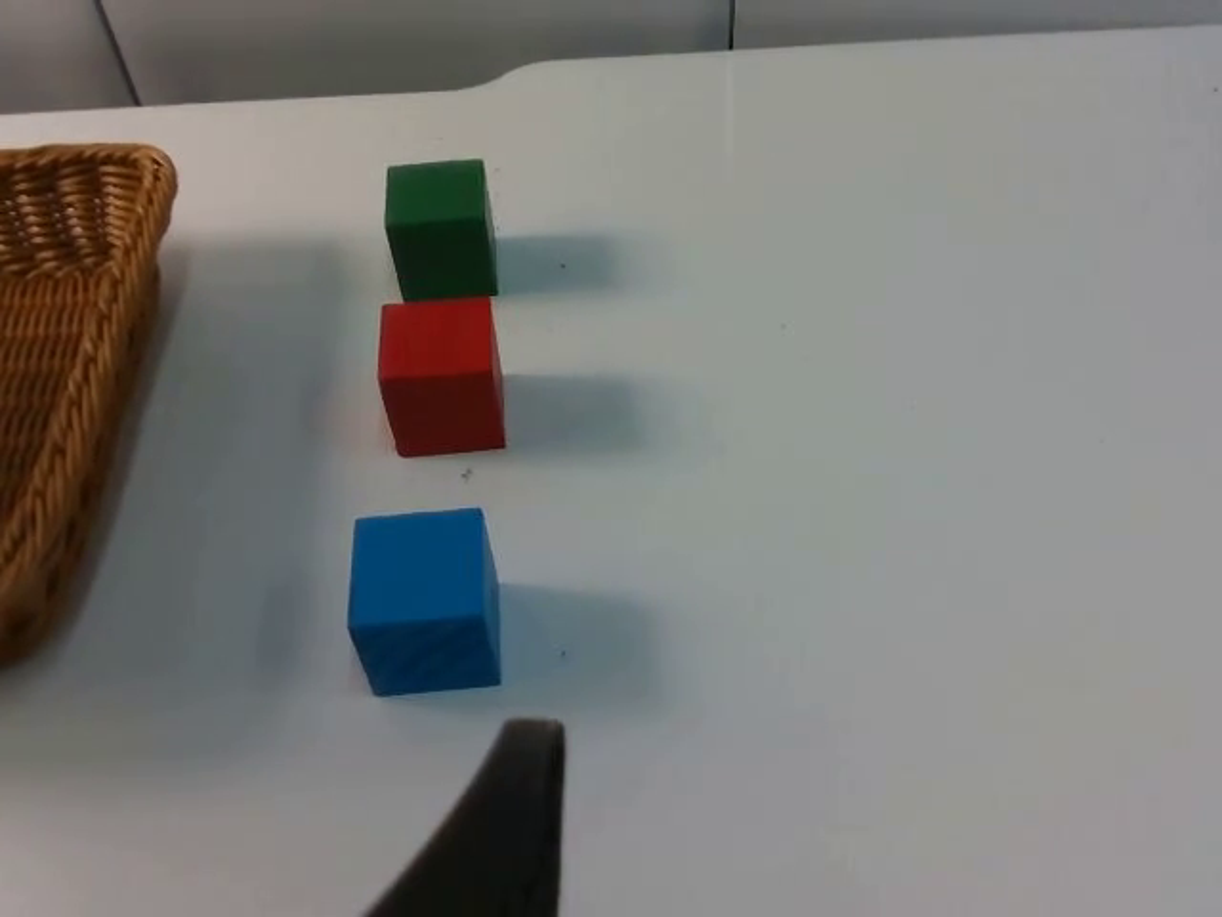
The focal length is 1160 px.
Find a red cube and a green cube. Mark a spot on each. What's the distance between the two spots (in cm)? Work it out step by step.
Red cube: pixel (440, 362), depth ≈ 49.5 cm
Green cube: pixel (440, 211), depth ≈ 56.6 cm
Difference in the image plane ≈ 8.2 cm
Depth difference = 56.6 − 49.5 = 7.1 cm
Straight-line distance = √(difference in the image plane² + depth difference²) = √(8.2² + 7.1²) = 10.8 cm
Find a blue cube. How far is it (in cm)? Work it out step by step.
Location: (422, 591)
Opposite edges: (416, 513), (429, 690)
Size in the image = √((429 − 416)² + (690 − 513)²) = 177 px
Actual size ≈ 6.7 cm
Depth = focal length × actual size ÷ size in the image = 1160 × 6.7 ÷ 177 = 43.9 cm
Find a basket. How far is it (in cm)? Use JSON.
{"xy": [83, 209], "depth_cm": 59.8}
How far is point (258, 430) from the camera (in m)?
0.545
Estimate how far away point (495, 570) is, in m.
0.472
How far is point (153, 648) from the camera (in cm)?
46.5
